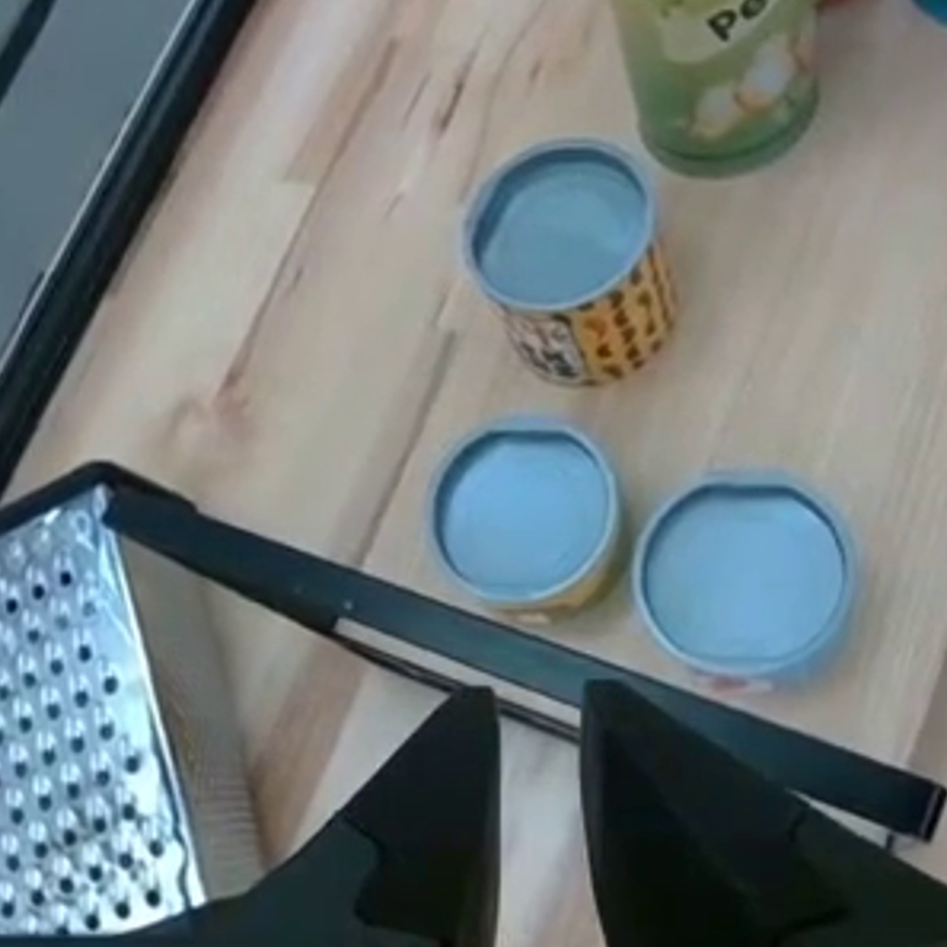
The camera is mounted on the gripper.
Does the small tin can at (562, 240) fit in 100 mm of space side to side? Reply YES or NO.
YES
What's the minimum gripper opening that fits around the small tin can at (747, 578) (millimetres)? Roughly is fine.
66
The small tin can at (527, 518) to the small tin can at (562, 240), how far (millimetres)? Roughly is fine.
93
